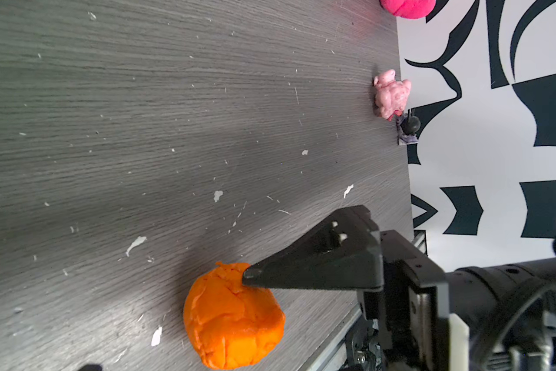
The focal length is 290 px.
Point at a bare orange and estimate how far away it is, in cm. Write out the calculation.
Pixel: (232, 319)
Opposite edges: (198, 278), (262, 358)
Size in the image = √((262 − 198)² + (358 − 278)²) = 102 px
Physical size ≈ 6.2 cm
Distance = focal length × physical size ÷ size in the image = 290 × 6.2 ÷ 102 = 17.6 cm
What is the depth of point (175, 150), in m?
0.205
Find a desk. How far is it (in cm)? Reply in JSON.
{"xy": [37, 147], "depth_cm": 14.7}
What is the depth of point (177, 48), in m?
0.207
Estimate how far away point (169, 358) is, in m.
0.200
